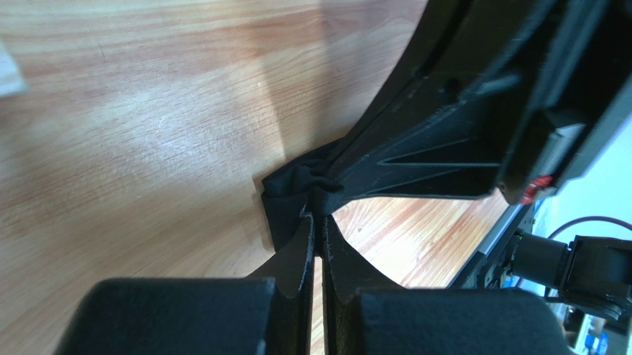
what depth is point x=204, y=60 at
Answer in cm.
11.8 cm
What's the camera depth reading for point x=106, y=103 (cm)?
9.9 cm
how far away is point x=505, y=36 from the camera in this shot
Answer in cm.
8.5 cm
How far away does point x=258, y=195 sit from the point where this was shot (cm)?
14.6 cm
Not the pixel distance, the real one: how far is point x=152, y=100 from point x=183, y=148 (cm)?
1.9 cm
